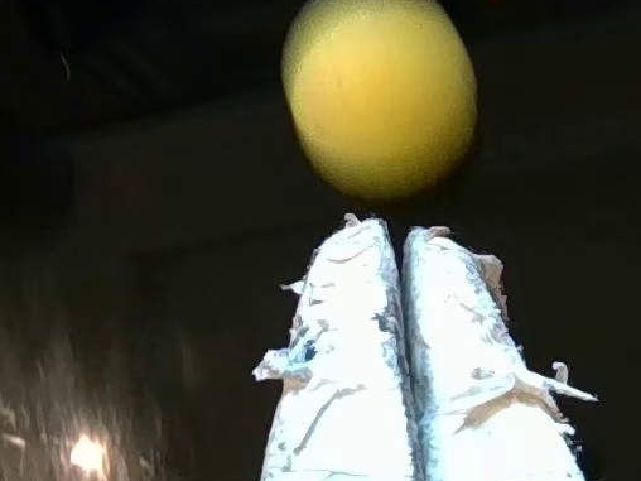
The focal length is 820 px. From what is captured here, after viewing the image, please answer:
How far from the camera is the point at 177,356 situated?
1.126 feet

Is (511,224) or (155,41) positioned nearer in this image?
(511,224)

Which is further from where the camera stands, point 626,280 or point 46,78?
point 46,78

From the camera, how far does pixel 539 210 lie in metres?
0.33

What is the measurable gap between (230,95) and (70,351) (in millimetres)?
134

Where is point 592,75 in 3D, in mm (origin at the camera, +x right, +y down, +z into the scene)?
(111, -67, 336)

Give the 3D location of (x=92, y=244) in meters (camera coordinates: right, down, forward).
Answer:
(-0.103, 0.002, 0.366)

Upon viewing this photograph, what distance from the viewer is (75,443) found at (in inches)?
13.49

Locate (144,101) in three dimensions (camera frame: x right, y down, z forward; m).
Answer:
(-0.082, -0.063, 0.380)

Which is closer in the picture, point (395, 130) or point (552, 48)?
point (395, 130)

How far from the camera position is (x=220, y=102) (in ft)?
1.22

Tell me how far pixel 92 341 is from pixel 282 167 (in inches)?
4.43

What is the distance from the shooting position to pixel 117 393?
34.4 cm

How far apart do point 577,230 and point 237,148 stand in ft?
0.49

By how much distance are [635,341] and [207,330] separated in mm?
172

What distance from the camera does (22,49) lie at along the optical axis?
401mm

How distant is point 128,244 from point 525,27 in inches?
7.70

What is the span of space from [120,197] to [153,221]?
0.067 feet

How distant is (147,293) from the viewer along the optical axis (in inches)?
13.93

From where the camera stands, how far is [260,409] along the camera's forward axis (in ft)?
1.08

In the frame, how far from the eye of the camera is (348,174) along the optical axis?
30.3 centimetres
